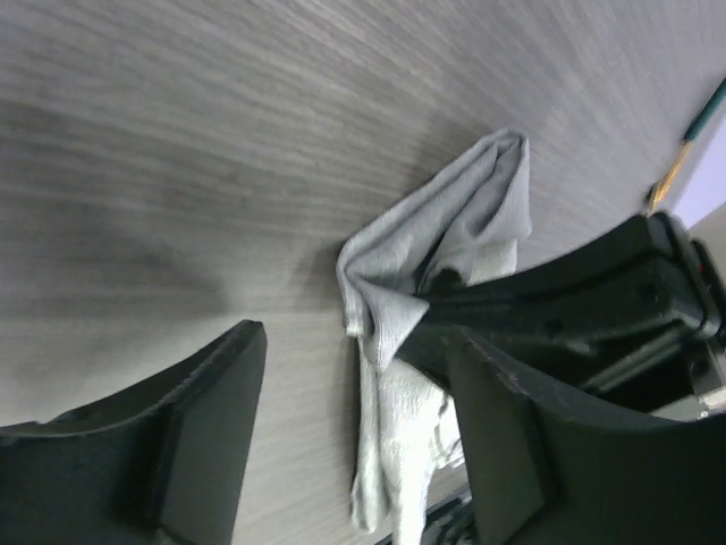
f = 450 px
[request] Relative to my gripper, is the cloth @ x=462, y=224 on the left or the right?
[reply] Right, that's it.
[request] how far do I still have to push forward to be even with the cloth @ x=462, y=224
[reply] The cloth @ x=462, y=224 is 6.7 centimeters ahead.
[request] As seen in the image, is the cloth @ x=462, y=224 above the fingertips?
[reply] Yes.
